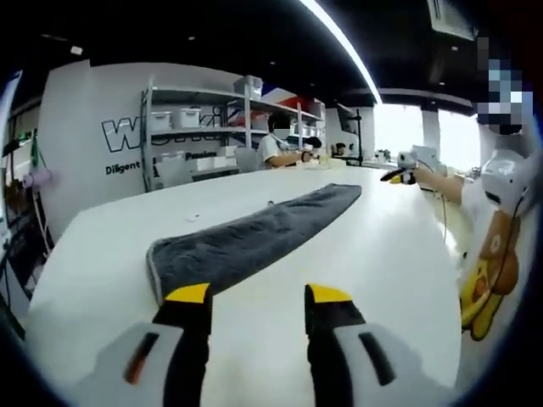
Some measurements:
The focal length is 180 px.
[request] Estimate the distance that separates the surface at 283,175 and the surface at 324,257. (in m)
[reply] About 0.90 m
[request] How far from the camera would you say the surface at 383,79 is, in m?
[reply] About 3.23 m
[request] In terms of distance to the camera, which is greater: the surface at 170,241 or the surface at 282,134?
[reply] The surface at 282,134
